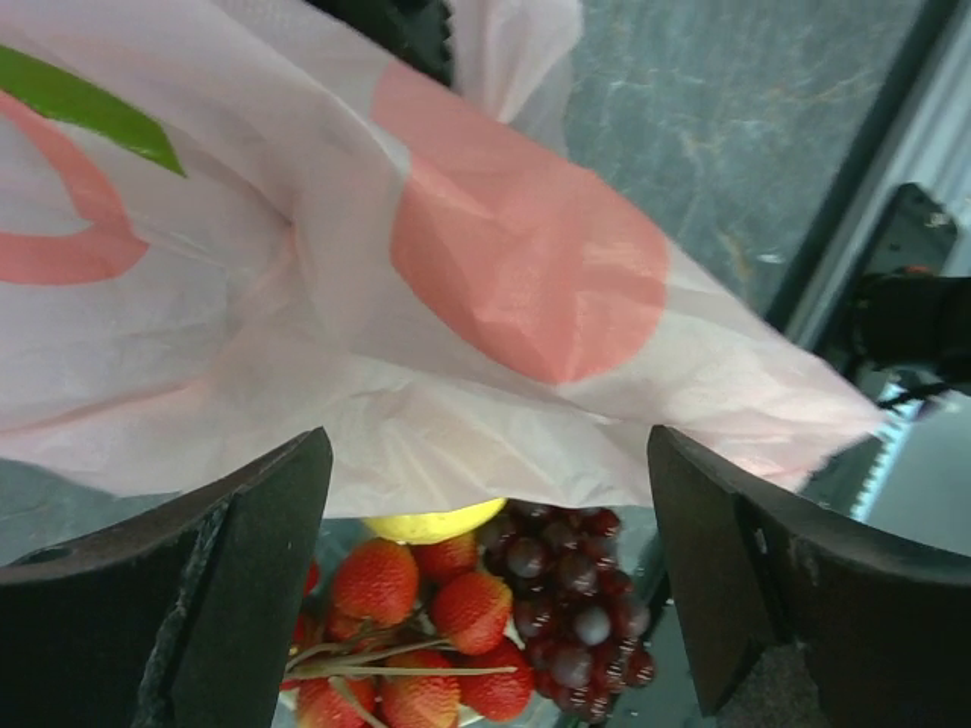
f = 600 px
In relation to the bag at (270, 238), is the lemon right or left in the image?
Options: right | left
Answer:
right
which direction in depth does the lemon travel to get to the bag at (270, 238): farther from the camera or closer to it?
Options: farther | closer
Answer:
closer
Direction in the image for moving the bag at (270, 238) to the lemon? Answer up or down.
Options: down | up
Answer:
down
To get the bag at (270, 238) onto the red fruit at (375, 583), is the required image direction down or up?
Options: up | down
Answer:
down
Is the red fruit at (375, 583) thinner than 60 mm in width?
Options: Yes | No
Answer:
Yes
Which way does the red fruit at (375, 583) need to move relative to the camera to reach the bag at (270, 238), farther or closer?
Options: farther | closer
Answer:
closer
